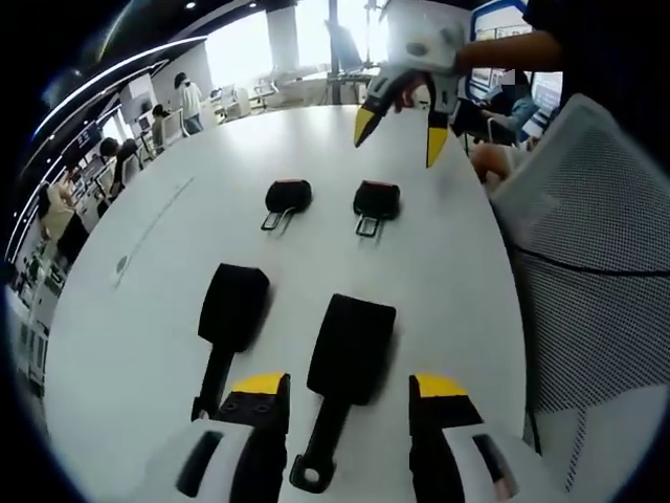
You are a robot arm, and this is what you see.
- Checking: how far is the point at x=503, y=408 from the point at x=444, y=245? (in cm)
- Estimated: 17.1 centimeters.
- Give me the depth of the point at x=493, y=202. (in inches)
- Estimated at 10.3 inches.
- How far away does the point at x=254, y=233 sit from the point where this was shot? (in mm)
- I'd estimate 237 millimeters.
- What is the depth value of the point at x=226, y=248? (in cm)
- It's roughly 22.7 centimeters from the lens.
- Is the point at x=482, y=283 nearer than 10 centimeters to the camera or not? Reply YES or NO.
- NO
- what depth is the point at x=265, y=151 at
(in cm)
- It's about 36.0 centimeters away.
